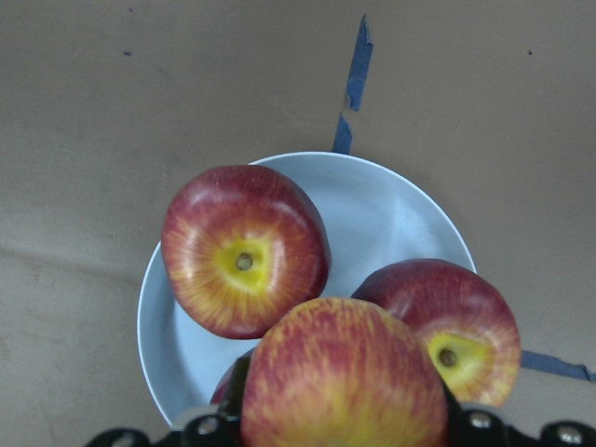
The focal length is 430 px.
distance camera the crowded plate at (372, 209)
about 23.7 centimeters
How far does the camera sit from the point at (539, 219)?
about 24.9 centimeters
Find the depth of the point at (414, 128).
about 24.4 centimeters
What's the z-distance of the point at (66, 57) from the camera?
about 23.6 centimeters
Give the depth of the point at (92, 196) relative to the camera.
about 24.0 centimeters
